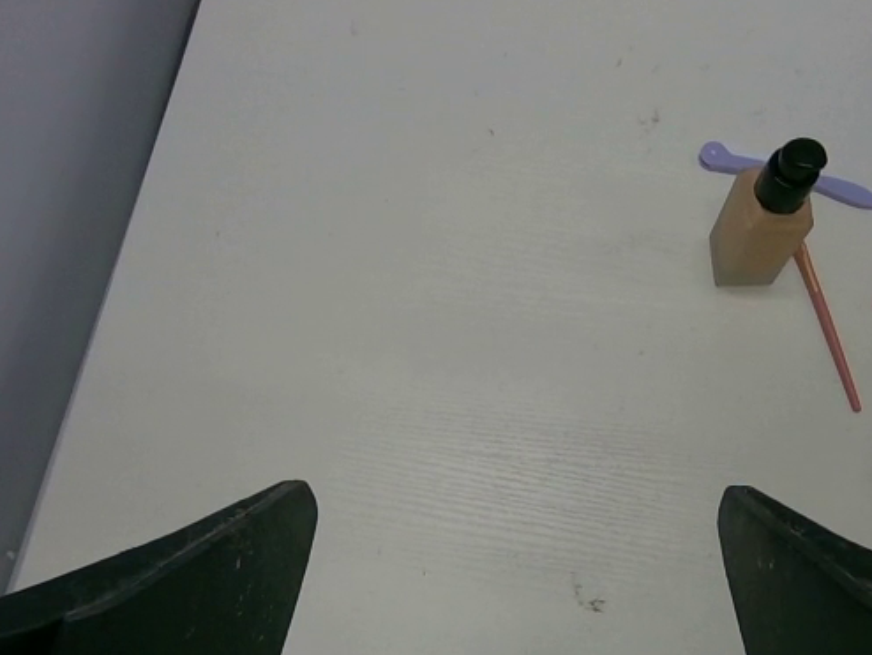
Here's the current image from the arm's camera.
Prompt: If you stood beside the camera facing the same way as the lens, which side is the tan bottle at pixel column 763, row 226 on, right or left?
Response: Right

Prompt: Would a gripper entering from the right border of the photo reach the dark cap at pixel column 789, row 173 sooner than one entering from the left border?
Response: Yes

